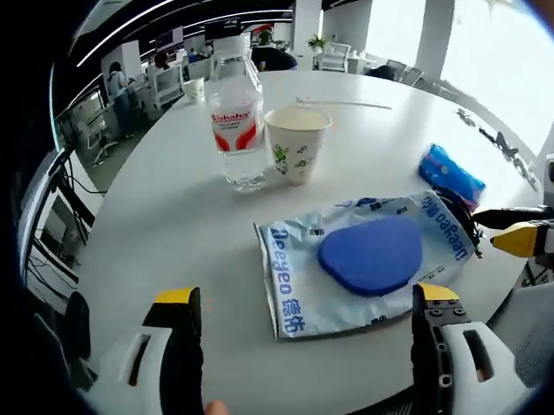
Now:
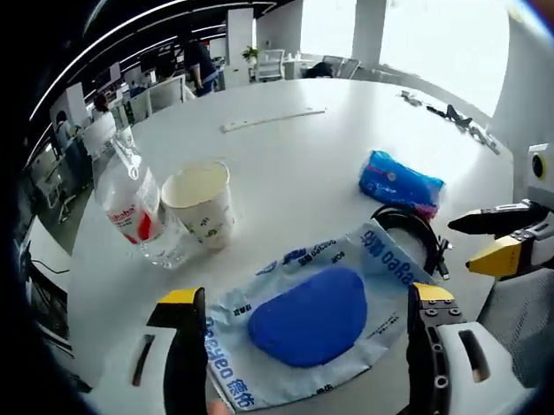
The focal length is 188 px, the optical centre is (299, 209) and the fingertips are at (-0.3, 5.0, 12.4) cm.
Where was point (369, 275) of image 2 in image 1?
[425, 229]
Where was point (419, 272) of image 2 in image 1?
[463, 236]
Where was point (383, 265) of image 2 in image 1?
[436, 224]
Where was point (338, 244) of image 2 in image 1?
[403, 201]
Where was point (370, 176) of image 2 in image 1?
[427, 164]
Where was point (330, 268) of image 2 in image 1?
[395, 216]
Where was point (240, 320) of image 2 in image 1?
[312, 241]
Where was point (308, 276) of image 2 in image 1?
[376, 218]
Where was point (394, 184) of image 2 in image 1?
[445, 177]
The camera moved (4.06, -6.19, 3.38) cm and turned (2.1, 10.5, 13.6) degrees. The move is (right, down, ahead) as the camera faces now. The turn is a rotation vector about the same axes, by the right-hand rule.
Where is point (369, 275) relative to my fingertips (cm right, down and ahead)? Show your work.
Match in image 1: (425, 229)
Lens distortion: too large to triangulate
Depth by eye ≈ 16.3 cm
Right of the camera ≈ 6.7 cm
Down from the camera ≈ 6.3 cm
Offset = (right, down, depth) − fingertips = (6.7, 6.3, 16.3) − (-0.3, 5.0, 12.4) = (7.0, 1.3, 3.9) cm
Between the fingers? no
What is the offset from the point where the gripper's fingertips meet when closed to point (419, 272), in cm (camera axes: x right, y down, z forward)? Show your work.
Match in image 1: (463, 236)
Lens distortion: too large to triangulate
Depth by eye ≈ 13.9 cm
Right of the camera ≈ 10.9 cm
Down from the camera ≈ 5.8 cm
Offset = (right, down, depth) − fingertips = (10.9, 5.8, 13.9) − (-0.3, 5.0, 12.4) = (11.2, 0.8, 1.5) cm
Between the fingers? no
